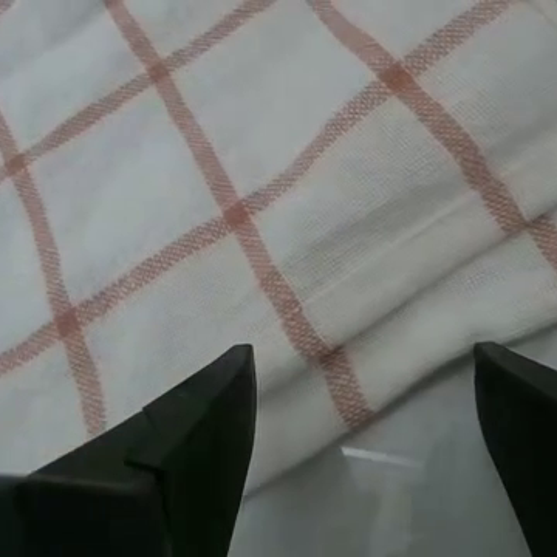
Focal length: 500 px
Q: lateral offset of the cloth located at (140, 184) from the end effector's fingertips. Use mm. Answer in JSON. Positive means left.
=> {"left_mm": 66}
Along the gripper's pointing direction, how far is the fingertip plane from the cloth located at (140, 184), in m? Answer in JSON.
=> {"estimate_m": 0.064}
